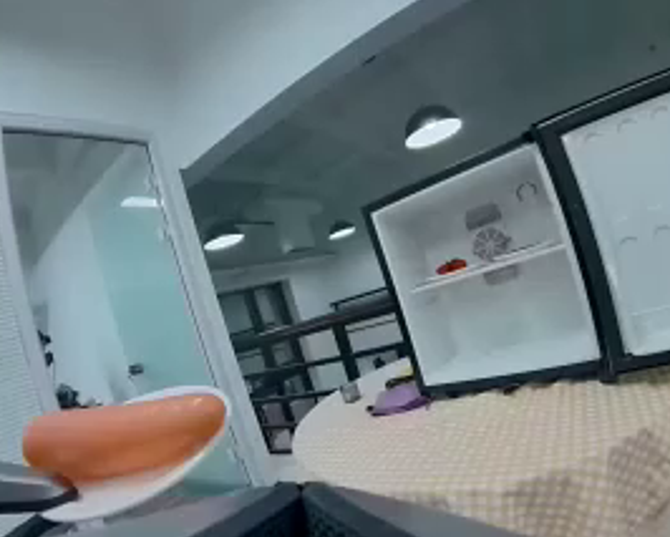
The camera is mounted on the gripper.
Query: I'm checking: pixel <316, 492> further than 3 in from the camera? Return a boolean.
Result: True
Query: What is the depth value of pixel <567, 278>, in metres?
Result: Approx. 0.770 m
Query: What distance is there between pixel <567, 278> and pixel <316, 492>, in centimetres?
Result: Approx. 85.1 cm
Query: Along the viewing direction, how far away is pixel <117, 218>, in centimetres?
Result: Approx. 203.3 cm
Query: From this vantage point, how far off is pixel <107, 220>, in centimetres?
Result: Approx. 200.1 cm
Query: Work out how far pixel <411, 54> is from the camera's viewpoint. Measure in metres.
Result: Approx. 2.678 m
